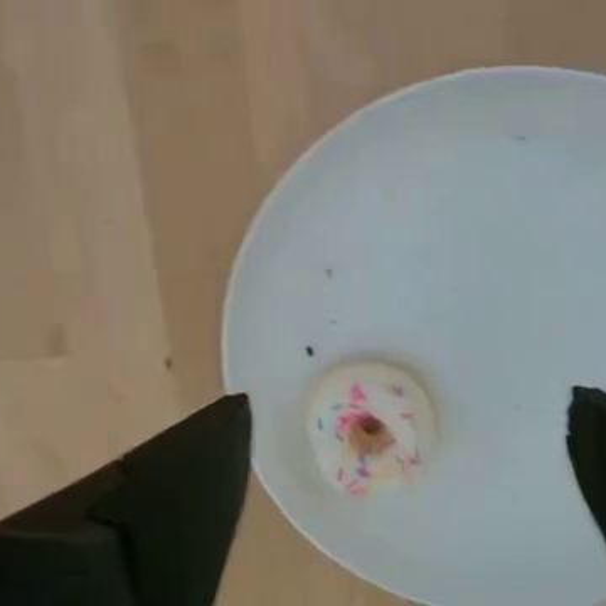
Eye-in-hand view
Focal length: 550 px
To point right at the small whitish sprinkled donut @ (371, 423), I need to shift 0.004 meters left and 0.052 meters down.
